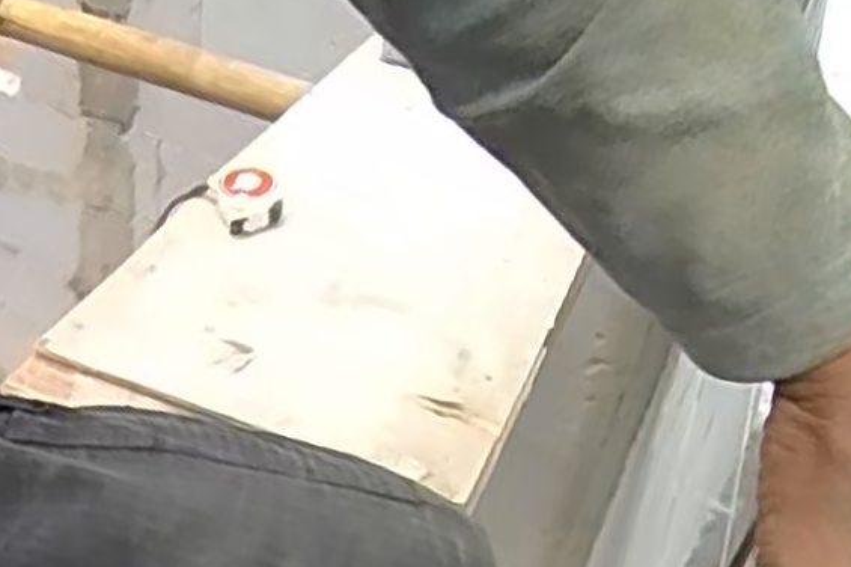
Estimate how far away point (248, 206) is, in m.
1.096
